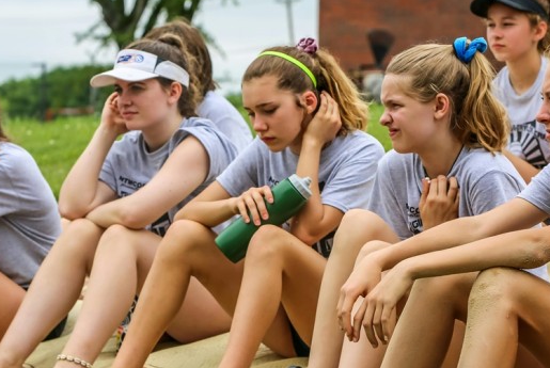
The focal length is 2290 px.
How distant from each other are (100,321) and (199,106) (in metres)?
1.67

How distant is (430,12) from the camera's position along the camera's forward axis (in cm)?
3391

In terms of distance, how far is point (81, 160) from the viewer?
1005 centimetres

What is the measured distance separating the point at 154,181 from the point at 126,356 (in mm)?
1082

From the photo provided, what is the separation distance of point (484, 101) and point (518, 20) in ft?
10.2

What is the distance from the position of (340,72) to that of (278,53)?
34cm

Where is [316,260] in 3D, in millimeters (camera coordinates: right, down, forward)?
(141, 261, 7753)

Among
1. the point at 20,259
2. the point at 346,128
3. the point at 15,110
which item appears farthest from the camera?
the point at 15,110

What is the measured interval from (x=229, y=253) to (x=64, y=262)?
1535mm

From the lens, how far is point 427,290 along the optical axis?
601cm

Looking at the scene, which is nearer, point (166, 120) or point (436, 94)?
point (436, 94)

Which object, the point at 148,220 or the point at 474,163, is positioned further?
the point at 148,220

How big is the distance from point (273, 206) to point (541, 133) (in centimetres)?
241

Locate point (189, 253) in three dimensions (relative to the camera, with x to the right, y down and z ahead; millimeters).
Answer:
(-306, 249, 8192)

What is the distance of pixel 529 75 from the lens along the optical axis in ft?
34.4

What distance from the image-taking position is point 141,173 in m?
10.0

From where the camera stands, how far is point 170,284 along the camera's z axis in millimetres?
8206

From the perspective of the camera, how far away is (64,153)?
61.0 ft

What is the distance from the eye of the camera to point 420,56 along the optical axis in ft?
23.8

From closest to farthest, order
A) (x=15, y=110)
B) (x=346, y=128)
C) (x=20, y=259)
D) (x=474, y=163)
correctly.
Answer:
(x=474, y=163) → (x=346, y=128) → (x=20, y=259) → (x=15, y=110)

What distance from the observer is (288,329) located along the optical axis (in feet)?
29.0

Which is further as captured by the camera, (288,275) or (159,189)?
(159,189)

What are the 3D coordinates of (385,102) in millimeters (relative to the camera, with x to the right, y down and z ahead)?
(348, -257, 7235)
